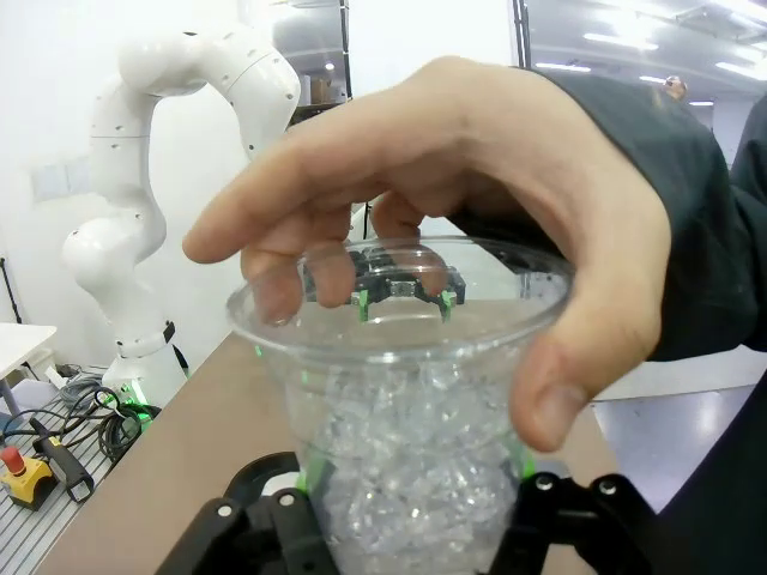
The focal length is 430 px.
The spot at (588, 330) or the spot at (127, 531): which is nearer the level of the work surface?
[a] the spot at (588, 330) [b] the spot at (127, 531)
b
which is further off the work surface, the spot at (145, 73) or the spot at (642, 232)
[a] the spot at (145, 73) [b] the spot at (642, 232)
a
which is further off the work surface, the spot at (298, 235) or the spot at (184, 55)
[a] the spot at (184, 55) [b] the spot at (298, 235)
a
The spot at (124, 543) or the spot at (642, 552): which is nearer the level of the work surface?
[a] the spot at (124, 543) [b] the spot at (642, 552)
a
